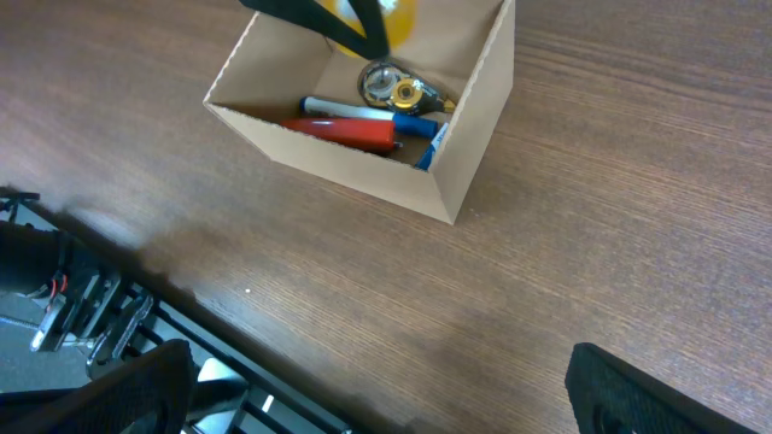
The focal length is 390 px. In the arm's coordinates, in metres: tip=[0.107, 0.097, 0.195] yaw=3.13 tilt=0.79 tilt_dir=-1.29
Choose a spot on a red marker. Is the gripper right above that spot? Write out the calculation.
Red marker: pixel (366, 134)
Going straight down, the gripper lands at: (462, 350)
Gap right in the image ≈ -0.067 m
Gap up in the image ≈ 0.168 m
Image right, in the arm's axes = (cos(yaw), sin(yaw)) = (cos(3.13), sin(3.13)) = (-1.000, 0.012)
Image up, in the arm's axes = (-sin(yaw), cos(yaw)) = (-0.012, -1.000)
Move = gap right × image right + gap up × image up = -0.067 × (-1.000, 0.012) + 0.168 × (-0.012, -1.000) = (0.065, -0.169) m
Target = tip + move = (0.107, 0.097) + (0.065, -0.169) = (0.172, -0.072) m
Length of the move = √(0.065² + (-0.169)²) = 0.181 m
Lined up (within 0.02 m)? 0.181 ≥ 0.02, so no
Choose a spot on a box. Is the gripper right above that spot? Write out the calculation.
Box: pixel (287, 65)
Going straight down, the gripper lands at: (462, 350)
Gap right in the image ≈ -0.139 m
Gap up in the image ≈ 0.240 m
Image right, in the arm's axes = (cos(yaw), sin(yaw)) = (cos(3.13), sin(3.13)) = (-1.000, 0.012)
Image up, in the arm's axes = (-sin(yaw), cos(yaw)) = (-0.012, -1.000)
Move = gap right × image right + gap up × image up = -0.139 × (-1.000, 0.012) + 0.240 × (-0.012, -1.000) = (0.136, -0.242) m
Target = tip + move = (0.107, 0.097) + (0.136, -0.242) = (0.243, -0.145) m
Length of the move = √(0.136² + (-0.242)²) = 0.278 m
Lined up (within 0.02 m)? 0.278 ≥ 0.02, so no
